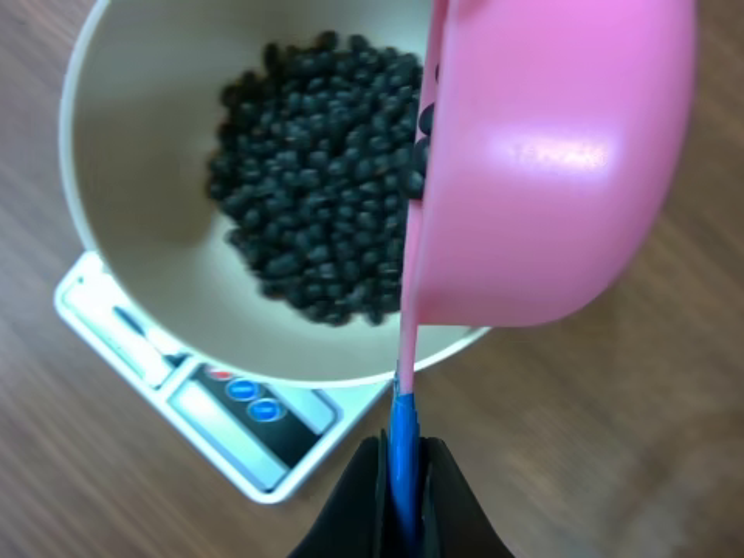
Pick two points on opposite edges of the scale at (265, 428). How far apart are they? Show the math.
Real span ≈ 13.7 cm
Edges: (79, 335), (333, 446)
Apparent span = sqrt((333 - 79)^2 + (446 - 335)^2) = 277 px
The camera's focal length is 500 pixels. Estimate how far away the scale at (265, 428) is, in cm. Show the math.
Depth = focal length * real span / apparent span = 500 * 13.7 / 277 = 24.7 cm
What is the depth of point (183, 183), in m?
0.210
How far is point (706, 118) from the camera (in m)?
0.260
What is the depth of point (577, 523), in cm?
24.9
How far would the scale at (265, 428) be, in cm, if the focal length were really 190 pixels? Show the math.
Depth = focal length * real span / apparent span = 190 * 13.7 / 277 = 9.4 cm
